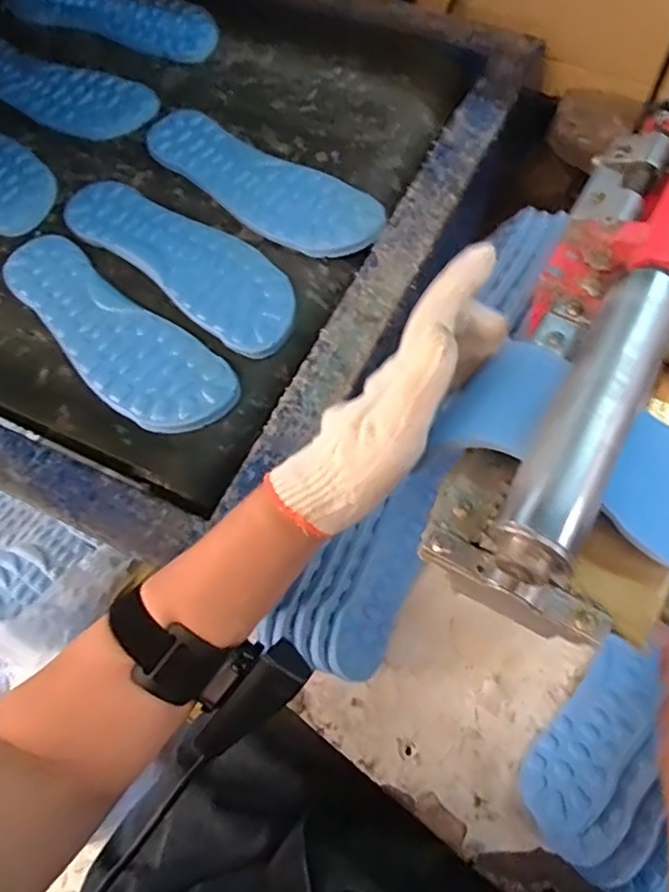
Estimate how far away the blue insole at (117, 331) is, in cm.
49.1
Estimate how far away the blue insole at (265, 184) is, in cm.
54.7
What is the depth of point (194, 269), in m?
0.515
